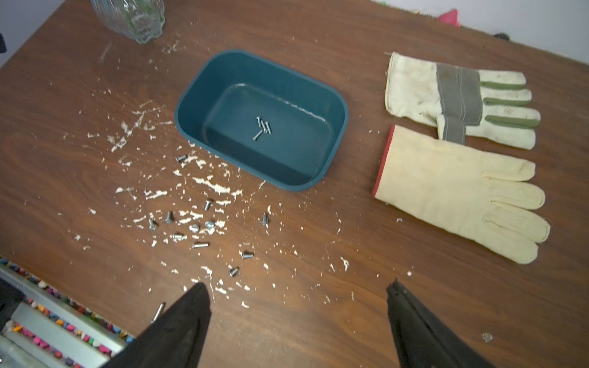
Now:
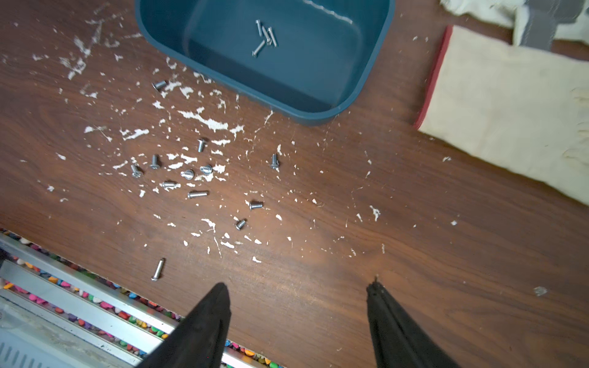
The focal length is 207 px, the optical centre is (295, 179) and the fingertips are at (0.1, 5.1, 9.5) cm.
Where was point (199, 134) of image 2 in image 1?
[206, 196]
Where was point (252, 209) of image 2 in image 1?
[244, 258]
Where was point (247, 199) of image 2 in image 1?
[240, 250]
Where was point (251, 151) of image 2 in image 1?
[246, 210]
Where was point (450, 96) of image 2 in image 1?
[396, 173]
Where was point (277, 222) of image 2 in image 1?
[264, 271]
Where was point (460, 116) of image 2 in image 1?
[404, 188]
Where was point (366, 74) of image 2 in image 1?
[333, 154]
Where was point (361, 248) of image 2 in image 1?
[334, 295]
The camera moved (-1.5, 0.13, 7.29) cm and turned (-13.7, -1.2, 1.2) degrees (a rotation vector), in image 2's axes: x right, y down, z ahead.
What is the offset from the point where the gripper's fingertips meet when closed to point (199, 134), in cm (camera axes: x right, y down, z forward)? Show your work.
Match in image 1: (206, 196)
Lens distortion: small, but non-square pixels can throw off triangulation
Depth by eye ≈ 26.5 cm
Right of the camera ≈ -12.4 cm
Down from the camera ≈ -5.3 cm
Offset = (right, down, depth) - fingertips = (-12.4, -5.3, 26.5) - (0.1, 5.1, 9.5) = (-12.5, -10.4, 17.0) cm
Would the fingertips close on that exact spot? no
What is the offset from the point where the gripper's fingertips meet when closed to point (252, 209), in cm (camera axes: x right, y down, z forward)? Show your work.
Match in image 1: (244, 258)
Lens distortion: small
Without the rotation = (244, 258) rotated by (13.7, 1.2, -1.2) degrees = (252, 206)
Disparity in y = 206 - 209 = -3 px, too small to triangulate
Depth by eye ≈ 25.7 cm
Right of the camera ≈ -5.3 cm
Down from the camera ≈ 3.5 cm
Offset = (right, down, depth) - fingertips = (-5.3, 3.5, 25.7) - (0.1, 5.1, 9.5) = (-5.4, -1.6, 16.2) cm
Would the fingertips close on that exact spot? no
